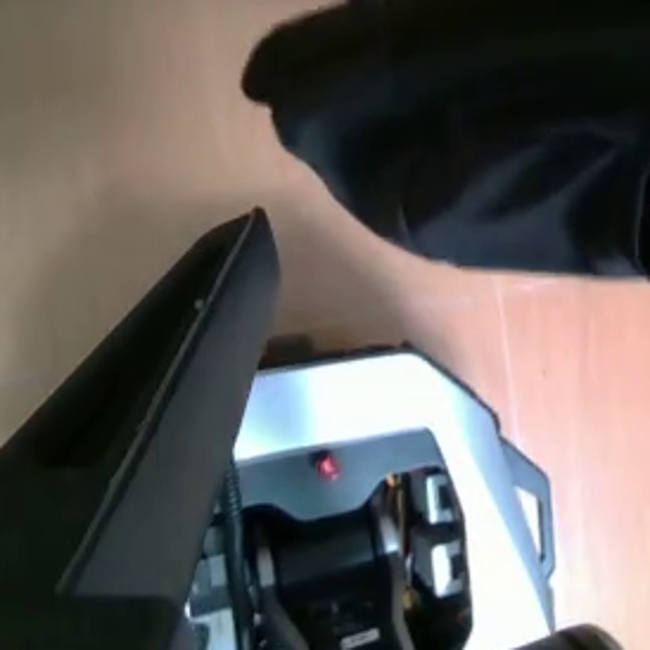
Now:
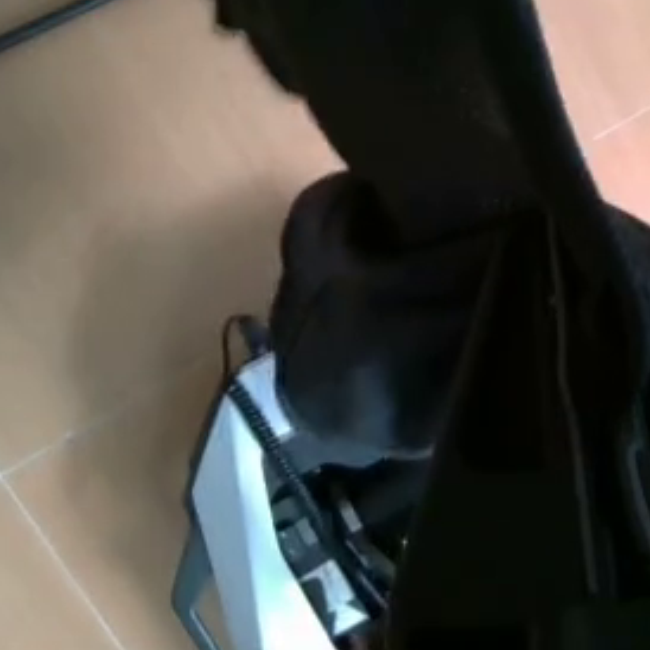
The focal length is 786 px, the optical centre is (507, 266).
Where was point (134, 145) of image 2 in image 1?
[180, 118]
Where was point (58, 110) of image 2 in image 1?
[121, 56]
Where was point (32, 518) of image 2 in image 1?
out of view
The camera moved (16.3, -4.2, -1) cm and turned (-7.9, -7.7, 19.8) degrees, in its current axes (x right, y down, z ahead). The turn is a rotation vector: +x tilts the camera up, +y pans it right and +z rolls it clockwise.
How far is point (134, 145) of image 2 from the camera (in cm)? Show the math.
Same point in image 1: (180, 118)
Lens distortion: small
Corrected for the turn = (180, 118) rotated by (7.9, 7.7, -19.8) degrees = (242, 115)
Shift in x = 242 - 134 = 108 px
Pixels from centre = 242 - 507 = -265 px
Depth = (focal length * move right - pixels from centre * move ahead) / shift = (786 * 16.3 - (-265) * (-1)) / 108 = (12811.8 - 265) / 108 = 12546.8 / 108 = 116.2 cm
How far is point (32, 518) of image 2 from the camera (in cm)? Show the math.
Same point in image 1: out of view, so can't triangulate
Estimated depth ≈ 110.7 cm
